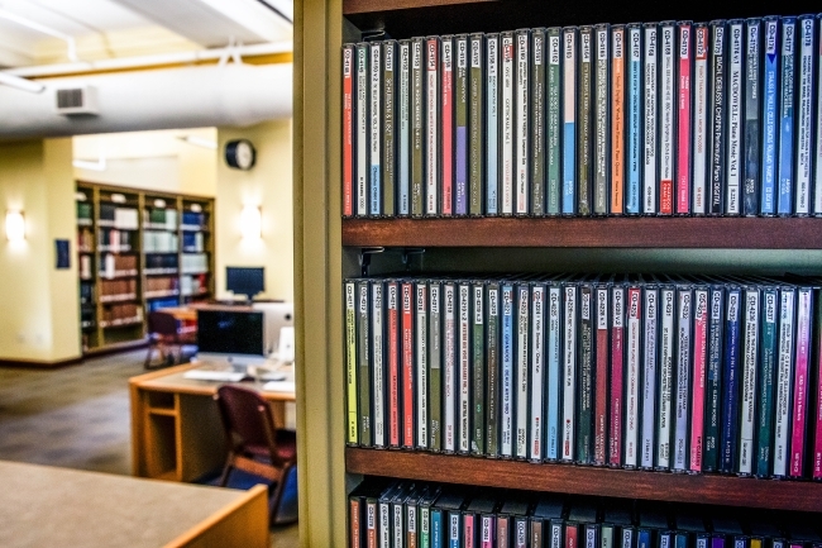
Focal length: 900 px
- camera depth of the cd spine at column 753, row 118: 56 centimeters
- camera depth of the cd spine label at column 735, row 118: 56 centimeters
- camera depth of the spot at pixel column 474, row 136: 58 centimeters
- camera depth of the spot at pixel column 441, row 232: 59 centimeters
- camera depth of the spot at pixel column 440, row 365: 58 centimeters
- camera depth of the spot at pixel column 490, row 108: 58 centimeters
